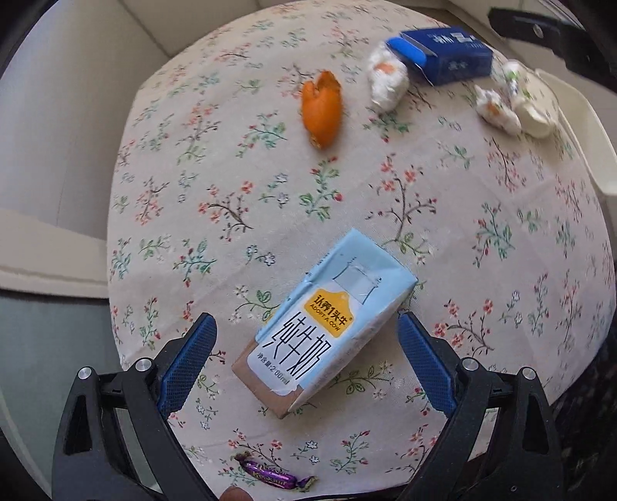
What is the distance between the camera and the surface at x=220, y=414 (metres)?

Roughly 0.160 metres.

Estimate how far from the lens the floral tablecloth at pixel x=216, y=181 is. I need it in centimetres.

The depth is 19.3 centimetres.

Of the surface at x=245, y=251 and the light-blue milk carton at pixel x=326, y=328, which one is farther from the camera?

the surface at x=245, y=251

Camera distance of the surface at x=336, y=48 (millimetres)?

I'd estimate 193 millimetres.

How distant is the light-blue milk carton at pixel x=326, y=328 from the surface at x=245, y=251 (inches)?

Roughly 3.4 inches in a straight line.

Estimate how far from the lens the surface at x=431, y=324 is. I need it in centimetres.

Approximately 14.5 centimetres.

